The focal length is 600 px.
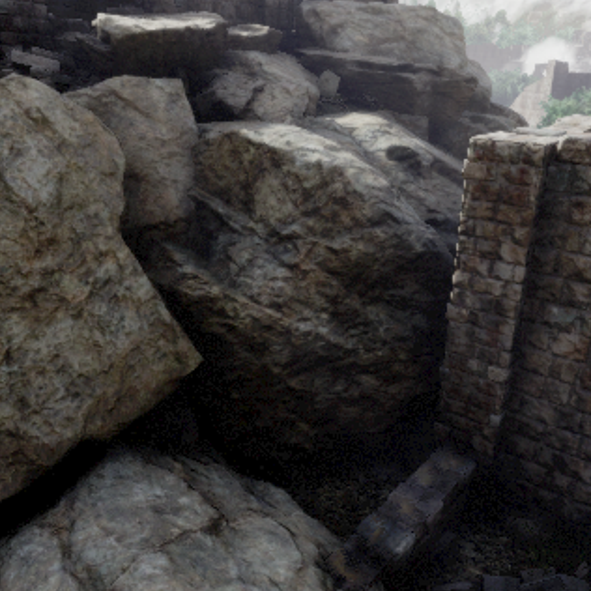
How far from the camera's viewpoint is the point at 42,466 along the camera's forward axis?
954 centimetres

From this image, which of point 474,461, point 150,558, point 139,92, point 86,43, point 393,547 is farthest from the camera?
point 86,43

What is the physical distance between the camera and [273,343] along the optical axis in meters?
11.9

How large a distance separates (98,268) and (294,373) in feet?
14.0

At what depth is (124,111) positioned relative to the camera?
12.5 meters

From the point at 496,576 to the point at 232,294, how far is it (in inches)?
278

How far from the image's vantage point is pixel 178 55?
49.1 feet

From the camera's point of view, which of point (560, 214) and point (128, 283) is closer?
point (560, 214)

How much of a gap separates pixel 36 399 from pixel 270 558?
14.4ft

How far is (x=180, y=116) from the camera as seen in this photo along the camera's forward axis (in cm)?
1315

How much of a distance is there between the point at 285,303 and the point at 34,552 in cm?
586

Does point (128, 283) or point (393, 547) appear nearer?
point (393, 547)

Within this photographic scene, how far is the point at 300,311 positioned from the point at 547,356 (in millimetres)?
4735

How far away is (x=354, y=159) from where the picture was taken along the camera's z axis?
12925 millimetres

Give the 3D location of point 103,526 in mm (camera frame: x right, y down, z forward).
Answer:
(-2775, 3420, 8901)

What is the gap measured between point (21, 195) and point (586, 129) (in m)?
10.5

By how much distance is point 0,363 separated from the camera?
31.0 feet

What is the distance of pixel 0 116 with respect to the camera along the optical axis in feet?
33.8

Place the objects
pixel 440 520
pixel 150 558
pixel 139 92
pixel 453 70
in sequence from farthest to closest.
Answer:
pixel 453 70, pixel 139 92, pixel 440 520, pixel 150 558

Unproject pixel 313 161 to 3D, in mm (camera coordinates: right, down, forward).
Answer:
(416, -2650, 12192)

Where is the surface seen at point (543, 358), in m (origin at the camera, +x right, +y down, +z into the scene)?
(4.55, 1.16, 10.52)

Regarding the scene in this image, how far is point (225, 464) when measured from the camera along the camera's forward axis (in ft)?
39.1

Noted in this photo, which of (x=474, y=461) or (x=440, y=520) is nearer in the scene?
(x=440, y=520)
